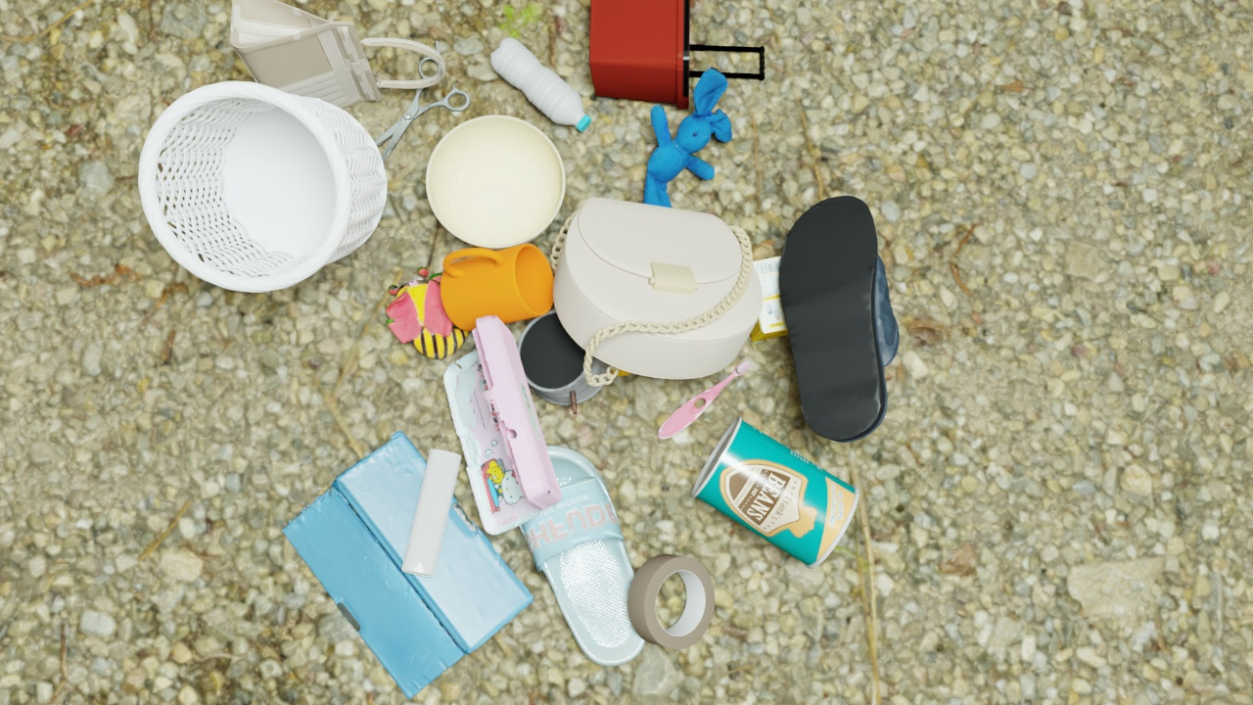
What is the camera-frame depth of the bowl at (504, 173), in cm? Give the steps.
Edge pixels: (425, 181), (566, 181)
True size parallel to the image plane ~ 15.7 cm
Apparent size = 566 - 425 = 141 px
Focal length ~ 900 px
Depth = focal length * true size / apparent size = 900 * 15.7 / 141 = 100.2 cm
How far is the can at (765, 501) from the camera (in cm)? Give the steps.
Edge pixels: (711, 454), (843, 534)
True size parallel to the image plane ~ 16.4 cm
Apparent size = sqrt((843 - 711)**2 + (534 - 454)**2) = 154 px
Depth = focal length * true size / apparent size = 900 * 16.4 / 154 = 95.8 cm
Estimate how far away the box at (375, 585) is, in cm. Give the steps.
Edge pixels: (338, 475), (475, 649)
True size parallel to the image plane ~ 23.1 cm
Apparent size = sqrt((475 - 338)**2 + (649 - 475)**2) = 221 px
Depth = focal length * true size / apparent size = 900 * 23.1 / 221 = 94.1 cm
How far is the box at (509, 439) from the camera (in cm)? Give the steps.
Edge pixels: (479, 317), (537, 513)
True size parallel to the image plane ~ 21.0 cm
Apparent size = sqrt((537 - 479)**2 + (513 - 317)**2) = 204 px
Depth = focal length * true size / apparent size = 900 * 21.0 / 204 = 92.6 cm
